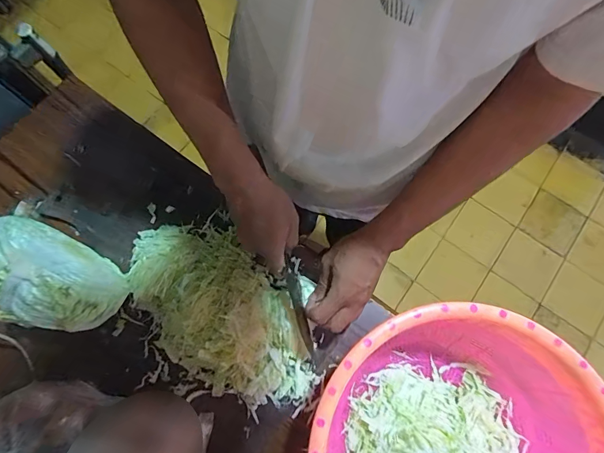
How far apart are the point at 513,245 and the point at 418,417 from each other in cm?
103.7

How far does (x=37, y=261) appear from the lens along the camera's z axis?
1.428ft

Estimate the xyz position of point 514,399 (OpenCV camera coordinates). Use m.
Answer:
(0.281, 0.230, 0.485)

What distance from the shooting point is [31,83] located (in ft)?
2.135

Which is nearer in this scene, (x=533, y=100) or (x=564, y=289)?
(x=533, y=100)

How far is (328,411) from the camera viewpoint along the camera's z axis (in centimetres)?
37.0

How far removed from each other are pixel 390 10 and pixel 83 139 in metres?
0.571

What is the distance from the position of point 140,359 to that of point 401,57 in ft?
1.671

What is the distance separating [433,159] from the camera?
39.6 cm

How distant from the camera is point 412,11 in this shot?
212 mm

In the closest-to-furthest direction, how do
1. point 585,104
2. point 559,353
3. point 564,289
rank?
point 585,104 → point 559,353 → point 564,289

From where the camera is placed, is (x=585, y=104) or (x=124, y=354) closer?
(x=585, y=104)

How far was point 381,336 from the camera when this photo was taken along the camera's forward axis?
39.6cm

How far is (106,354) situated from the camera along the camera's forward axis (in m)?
0.514

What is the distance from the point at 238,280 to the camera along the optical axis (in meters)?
0.518

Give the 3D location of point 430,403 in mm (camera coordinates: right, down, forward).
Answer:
(172, 235, 488)

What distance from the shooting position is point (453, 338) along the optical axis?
1.610 feet

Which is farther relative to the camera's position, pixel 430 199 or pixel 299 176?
pixel 299 176

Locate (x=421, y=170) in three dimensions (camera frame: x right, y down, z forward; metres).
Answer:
(0.133, -0.062, 0.406)

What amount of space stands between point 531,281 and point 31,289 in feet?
4.577

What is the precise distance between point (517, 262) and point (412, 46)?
1279 millimetres

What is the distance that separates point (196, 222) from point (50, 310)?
0.215 metres

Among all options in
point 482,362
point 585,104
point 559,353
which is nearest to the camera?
point 585,104
